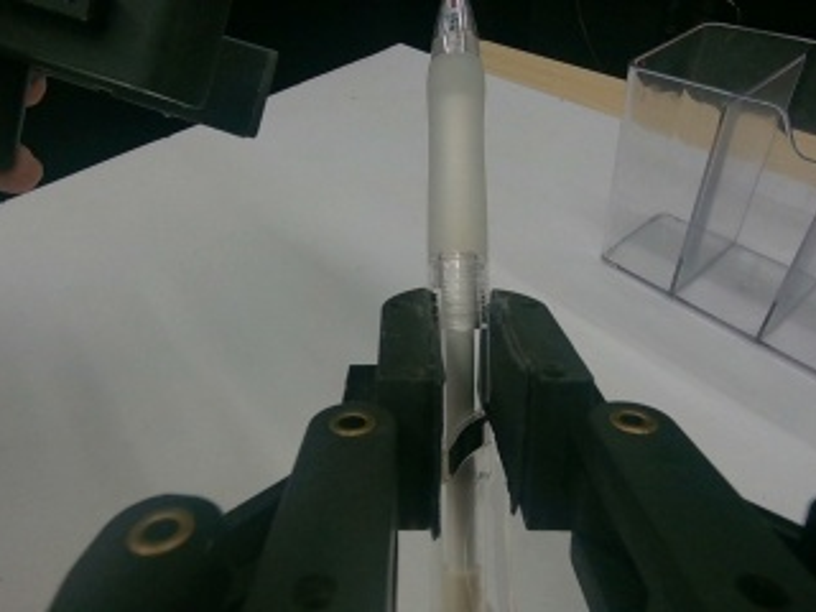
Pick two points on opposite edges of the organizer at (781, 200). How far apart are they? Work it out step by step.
True span ≈ 12.1 cm
Edges: (761, 341), (814, 43)
Span in the image = √((814 - 761)² + (341 - 43)²) = 303 px
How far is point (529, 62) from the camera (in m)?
0.530
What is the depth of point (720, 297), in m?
0.241
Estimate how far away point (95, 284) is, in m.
0.316
